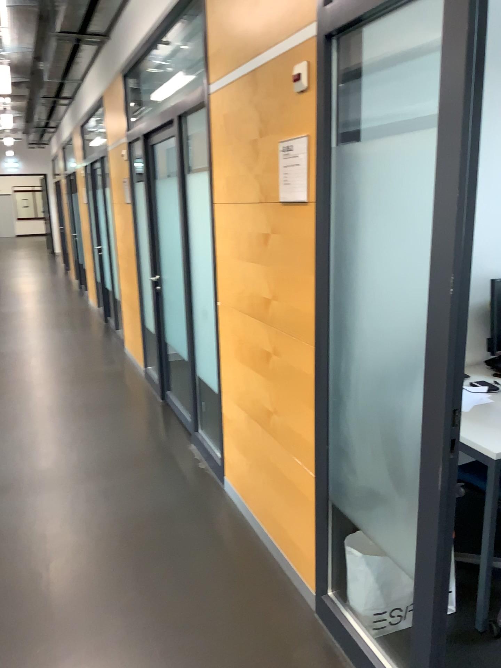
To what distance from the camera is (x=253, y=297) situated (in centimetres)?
242

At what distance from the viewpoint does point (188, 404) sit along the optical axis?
382 cm

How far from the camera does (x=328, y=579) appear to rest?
213 centimetres

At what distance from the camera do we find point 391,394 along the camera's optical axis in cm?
159

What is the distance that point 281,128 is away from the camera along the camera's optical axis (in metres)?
1.97

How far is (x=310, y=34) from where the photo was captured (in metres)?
1.77

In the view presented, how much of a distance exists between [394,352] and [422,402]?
0.67ft

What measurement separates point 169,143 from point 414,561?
2519 mm

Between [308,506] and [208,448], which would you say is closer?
[308,506]

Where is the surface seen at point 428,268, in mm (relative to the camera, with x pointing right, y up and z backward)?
(417, 135, -1296)

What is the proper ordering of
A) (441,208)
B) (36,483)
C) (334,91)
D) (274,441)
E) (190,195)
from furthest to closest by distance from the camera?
(36,483), (190,195), (274,441), (334,91), (441,208)

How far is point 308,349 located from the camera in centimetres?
208

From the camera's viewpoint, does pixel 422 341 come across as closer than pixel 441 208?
No

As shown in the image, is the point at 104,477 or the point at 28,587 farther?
the point at 104,477

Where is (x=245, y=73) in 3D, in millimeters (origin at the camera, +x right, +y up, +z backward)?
(-16, 1003, -2193)

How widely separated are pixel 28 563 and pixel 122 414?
68.8 inches

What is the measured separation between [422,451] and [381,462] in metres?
0.27

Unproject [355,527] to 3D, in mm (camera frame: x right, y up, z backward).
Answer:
(387, -735, -2033)

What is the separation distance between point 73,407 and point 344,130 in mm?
3293

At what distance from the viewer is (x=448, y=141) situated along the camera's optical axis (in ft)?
3.96

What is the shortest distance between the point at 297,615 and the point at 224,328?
1.24 metres

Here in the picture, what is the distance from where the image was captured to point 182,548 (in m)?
2.59

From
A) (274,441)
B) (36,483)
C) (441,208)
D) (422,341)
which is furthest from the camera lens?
(36,483)
